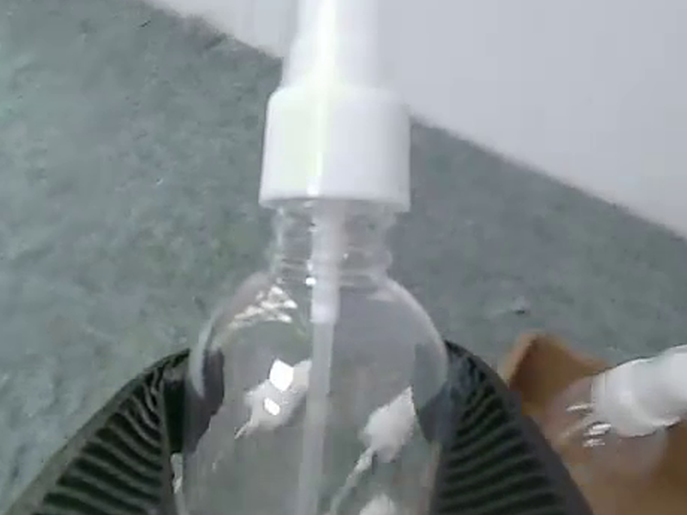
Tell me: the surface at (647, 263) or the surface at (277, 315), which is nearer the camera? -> The surface at (277, 315), I think.
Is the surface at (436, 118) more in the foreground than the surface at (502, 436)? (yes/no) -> no
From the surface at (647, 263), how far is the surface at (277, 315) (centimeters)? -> Around 47.1 centimeters.
